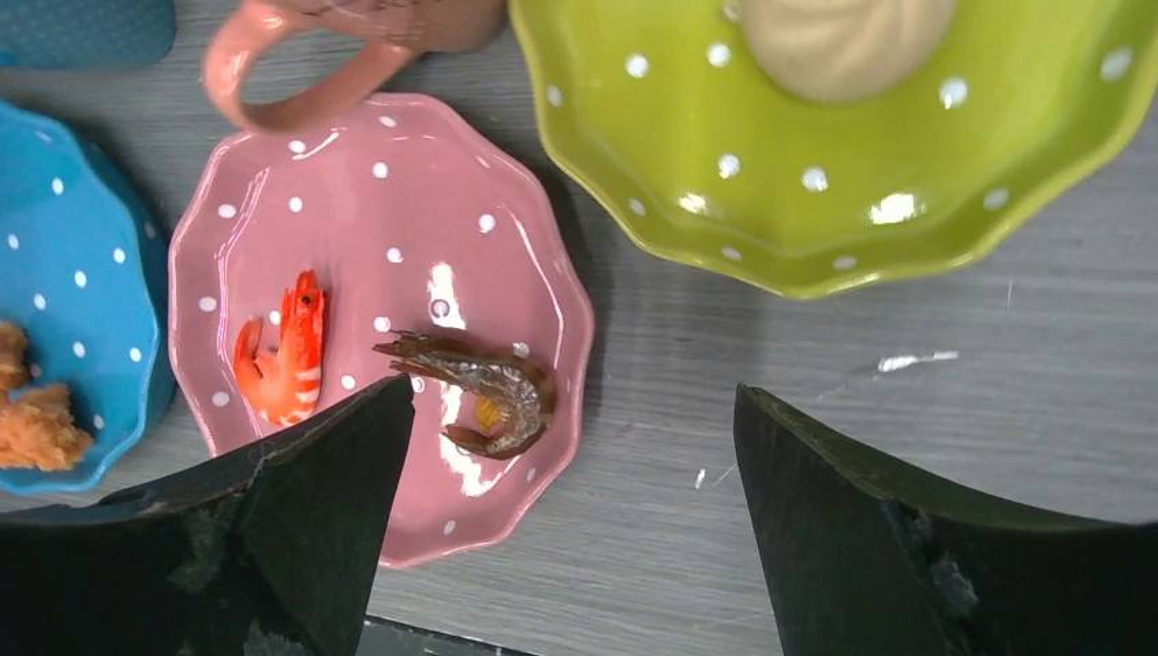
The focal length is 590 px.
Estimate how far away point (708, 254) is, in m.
0.200
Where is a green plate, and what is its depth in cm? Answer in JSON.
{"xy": [785, 192], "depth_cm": 20.2}
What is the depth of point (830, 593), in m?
0.093
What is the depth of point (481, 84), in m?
0.233
